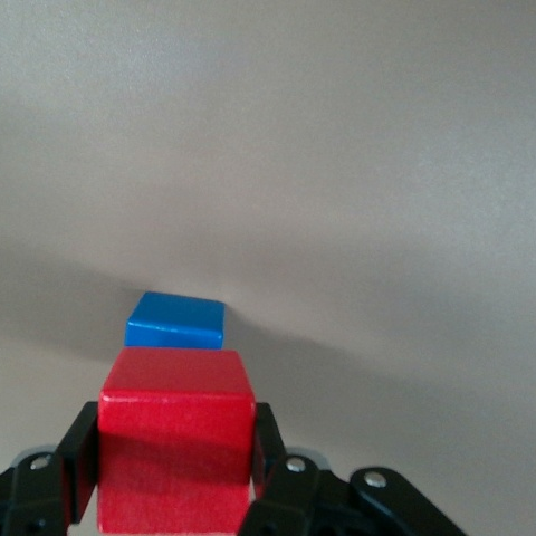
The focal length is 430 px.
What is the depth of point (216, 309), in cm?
25.1
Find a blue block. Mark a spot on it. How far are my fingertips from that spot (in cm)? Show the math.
Where the fingertips would meet: at (180, 427), depth ≈ 16.4 cm
Blue block: at (174, 321), depth ≈ 22.6 cm
Forward = object depth - fingertip depth = 22.6 - 16.4 = 6.2 cm
Right of the fingertips ≈ -0.7 cm
Down from the fingertips ≈ -3.3 cm
Distance = sqrt(forward^2 + right^2 + down^2) = sqrt(6.2^2 + (-0.7)^2 + (-3.3)^2) = 7.1 cm
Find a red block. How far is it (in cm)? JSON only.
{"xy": [175, 441], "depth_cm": 13.6}
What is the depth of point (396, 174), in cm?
24.0
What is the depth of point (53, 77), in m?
0.235
